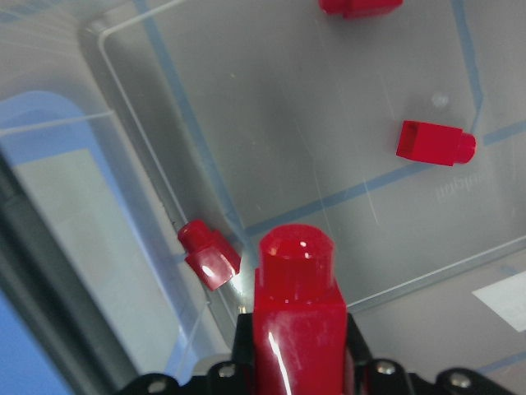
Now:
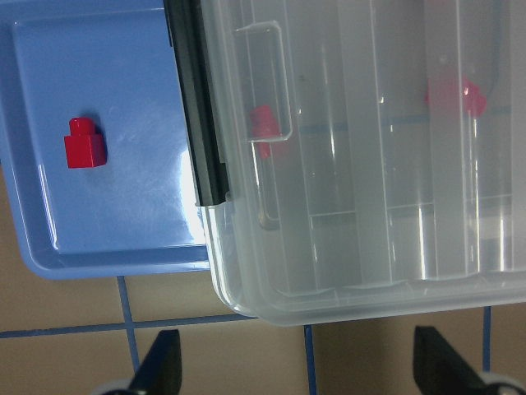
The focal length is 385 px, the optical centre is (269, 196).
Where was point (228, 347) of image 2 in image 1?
out of view
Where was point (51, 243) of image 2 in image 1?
out of view
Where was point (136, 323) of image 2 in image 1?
out of view
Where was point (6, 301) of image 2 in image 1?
out of view
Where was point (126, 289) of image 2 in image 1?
out of view
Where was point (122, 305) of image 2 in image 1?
out of view
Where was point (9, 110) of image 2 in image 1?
out of view
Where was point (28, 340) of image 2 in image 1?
out of view
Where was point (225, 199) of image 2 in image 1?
out of view
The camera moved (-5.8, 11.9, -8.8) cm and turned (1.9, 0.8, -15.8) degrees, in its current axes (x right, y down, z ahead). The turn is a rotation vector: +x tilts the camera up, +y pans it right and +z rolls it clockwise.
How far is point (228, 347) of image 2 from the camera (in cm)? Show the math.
Match in image 1: out of view, so can't triangulate
Estimated depth ≈ 53.7 cm
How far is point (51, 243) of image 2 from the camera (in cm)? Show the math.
Match in image 1: out of view, so can't triangulate
Estimated depth ≈ 49.9 cm
